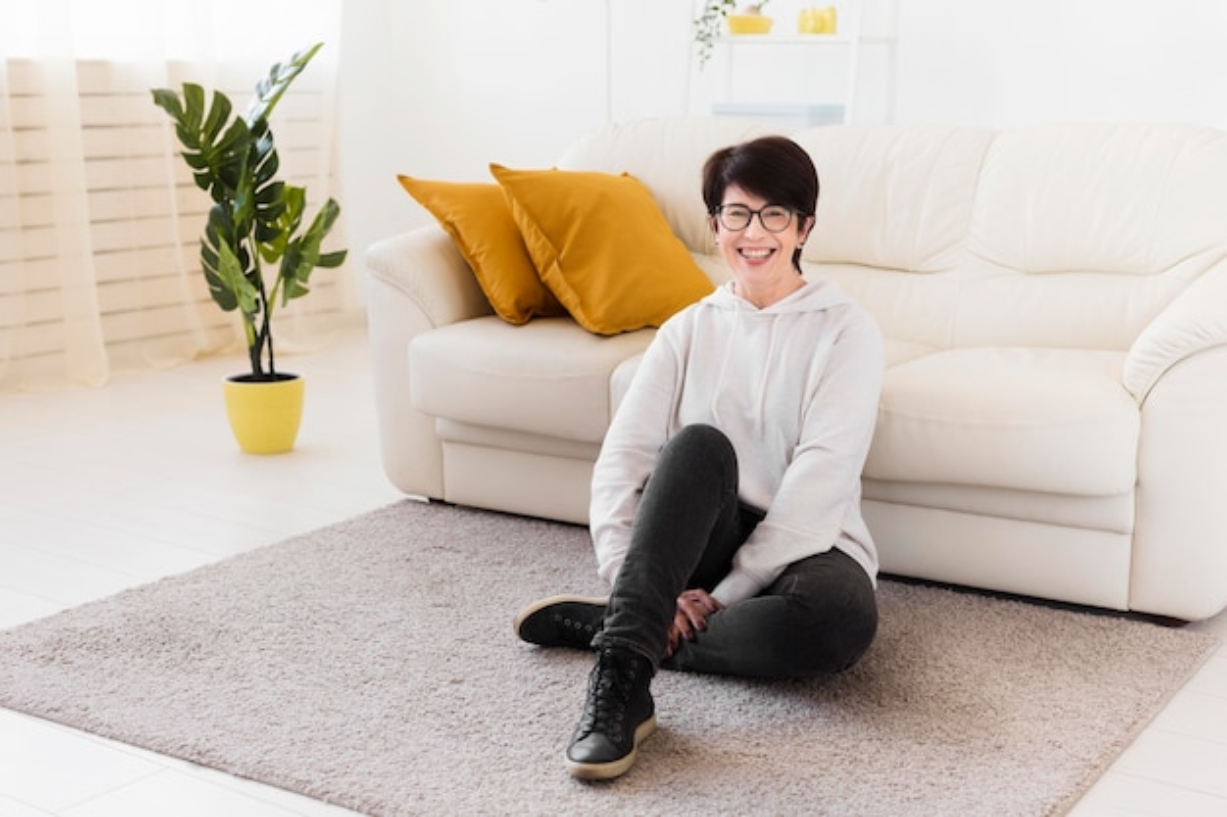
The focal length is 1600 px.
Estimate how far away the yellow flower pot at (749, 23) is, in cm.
522.7
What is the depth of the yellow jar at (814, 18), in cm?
518.8
